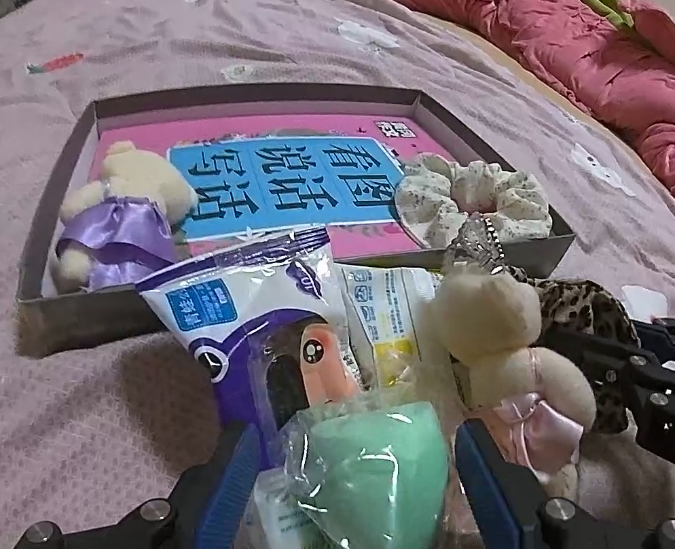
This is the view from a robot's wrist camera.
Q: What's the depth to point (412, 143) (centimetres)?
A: I'd say 34.9 centimetres.
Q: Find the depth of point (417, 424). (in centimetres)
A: Roughly 11.1 centimetres.
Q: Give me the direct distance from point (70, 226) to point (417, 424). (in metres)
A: It's about 0.161 metres.
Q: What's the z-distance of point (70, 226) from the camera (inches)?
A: Point (70, 226) sits about 6.2 inches away.
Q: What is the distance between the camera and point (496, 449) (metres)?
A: That's 0.091 metres.
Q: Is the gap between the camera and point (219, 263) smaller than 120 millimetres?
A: no
